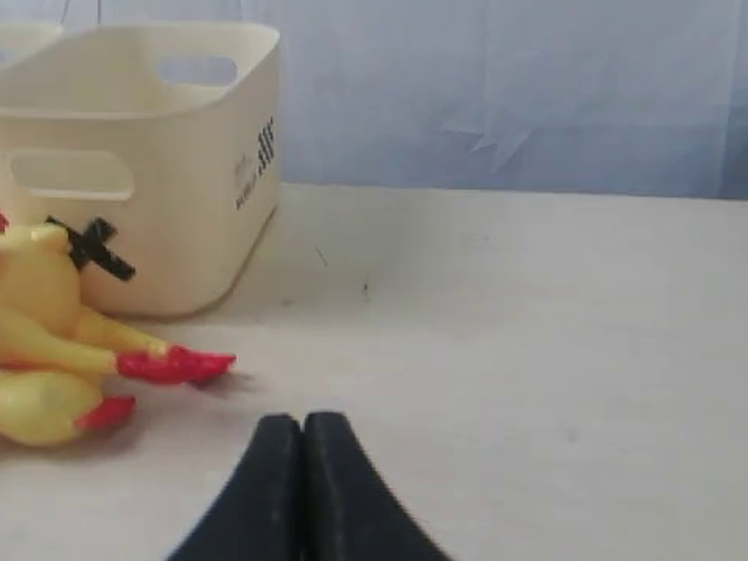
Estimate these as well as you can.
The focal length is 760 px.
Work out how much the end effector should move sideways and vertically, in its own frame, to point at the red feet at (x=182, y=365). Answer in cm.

left 6.5; down 13.6

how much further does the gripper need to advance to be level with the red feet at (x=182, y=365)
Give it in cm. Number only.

29.1

